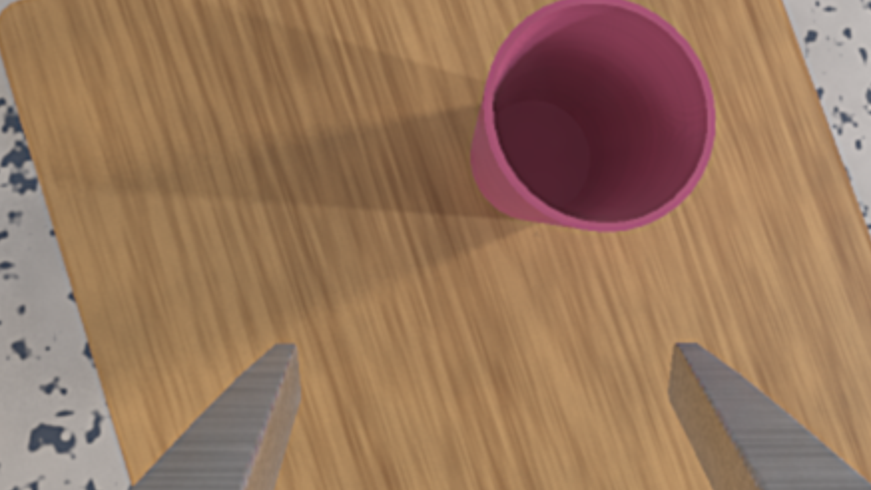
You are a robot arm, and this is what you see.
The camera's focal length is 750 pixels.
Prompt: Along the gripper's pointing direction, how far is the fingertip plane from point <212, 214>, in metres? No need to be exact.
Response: Around 0.14 metres

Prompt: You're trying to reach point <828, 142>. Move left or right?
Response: Right

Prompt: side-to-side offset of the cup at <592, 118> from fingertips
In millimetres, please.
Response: 57 millimetres right

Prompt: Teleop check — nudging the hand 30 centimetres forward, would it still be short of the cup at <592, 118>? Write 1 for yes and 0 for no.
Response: 0

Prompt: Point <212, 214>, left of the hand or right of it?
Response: Left

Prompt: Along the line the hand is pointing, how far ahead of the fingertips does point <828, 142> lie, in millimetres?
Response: Around 200 millimetres

